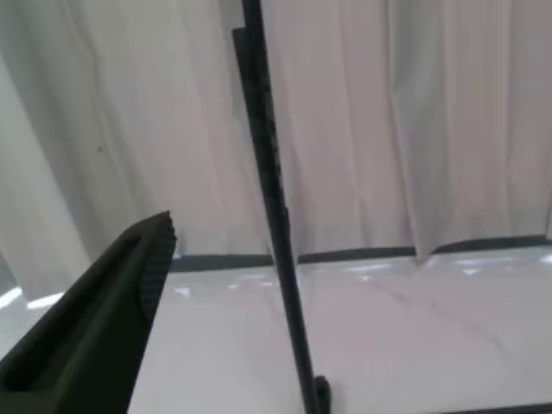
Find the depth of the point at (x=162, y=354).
1.28 metres
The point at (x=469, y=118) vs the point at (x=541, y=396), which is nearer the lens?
the point at (x=541, y=396)
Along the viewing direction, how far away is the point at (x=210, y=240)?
1.58 metres
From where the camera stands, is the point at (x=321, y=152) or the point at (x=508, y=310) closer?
the point at (x=508, y=310)
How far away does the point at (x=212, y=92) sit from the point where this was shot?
1.34 metres
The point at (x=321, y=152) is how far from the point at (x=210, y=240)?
0.43 metres
